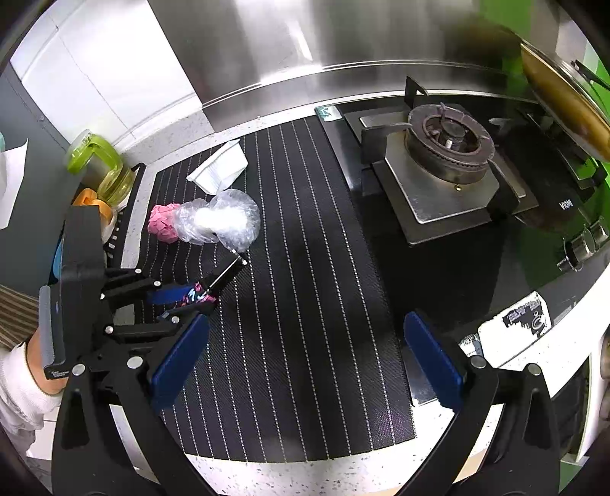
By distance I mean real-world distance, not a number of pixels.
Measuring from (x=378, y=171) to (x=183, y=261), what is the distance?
0.826 ft

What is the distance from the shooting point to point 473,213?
8.09 inches

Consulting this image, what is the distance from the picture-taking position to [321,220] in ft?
0.811

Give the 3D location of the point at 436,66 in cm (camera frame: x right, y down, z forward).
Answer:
(24.3, -33.5, 28.5)

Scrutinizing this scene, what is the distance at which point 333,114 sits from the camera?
316mm

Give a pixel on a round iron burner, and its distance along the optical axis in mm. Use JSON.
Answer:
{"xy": [445, 141], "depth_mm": 216}

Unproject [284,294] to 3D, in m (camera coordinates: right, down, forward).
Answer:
(-0.020, 0.045, 0.221)

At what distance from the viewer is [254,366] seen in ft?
0.644

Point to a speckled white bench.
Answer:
[267,473]

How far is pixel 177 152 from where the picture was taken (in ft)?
1.211

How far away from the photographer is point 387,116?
29.1 cm

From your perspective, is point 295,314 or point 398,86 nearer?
point 295,314

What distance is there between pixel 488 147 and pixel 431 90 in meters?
0.225

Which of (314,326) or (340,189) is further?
(340,189)

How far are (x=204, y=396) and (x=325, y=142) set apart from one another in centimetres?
34.1

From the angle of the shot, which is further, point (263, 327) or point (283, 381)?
point (263, 327)

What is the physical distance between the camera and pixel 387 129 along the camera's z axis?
0.694 ft

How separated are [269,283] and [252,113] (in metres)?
0.297

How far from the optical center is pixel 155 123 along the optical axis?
0.316 metres
